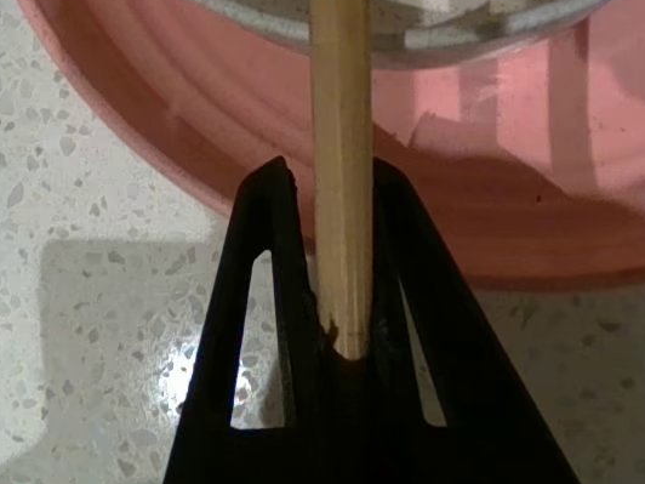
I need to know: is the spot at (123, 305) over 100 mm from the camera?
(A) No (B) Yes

(B)

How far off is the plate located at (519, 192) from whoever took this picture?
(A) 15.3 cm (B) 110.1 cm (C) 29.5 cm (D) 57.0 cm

(A)

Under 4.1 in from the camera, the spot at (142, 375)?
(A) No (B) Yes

(A)

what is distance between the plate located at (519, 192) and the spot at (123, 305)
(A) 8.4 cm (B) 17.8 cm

(A)

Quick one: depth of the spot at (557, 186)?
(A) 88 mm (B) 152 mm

(B)

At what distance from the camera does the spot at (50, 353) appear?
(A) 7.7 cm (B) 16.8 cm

(B)

